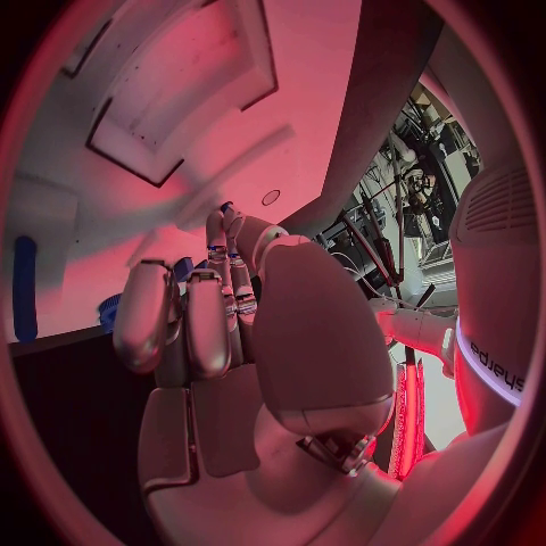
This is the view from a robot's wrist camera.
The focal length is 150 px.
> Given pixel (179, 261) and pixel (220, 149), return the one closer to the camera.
pixel (220, 149)
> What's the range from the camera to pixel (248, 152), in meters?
0.096 m
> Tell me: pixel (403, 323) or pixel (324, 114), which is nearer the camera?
pixel (324, 114)
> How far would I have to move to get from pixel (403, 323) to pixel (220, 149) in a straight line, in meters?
0.551 m
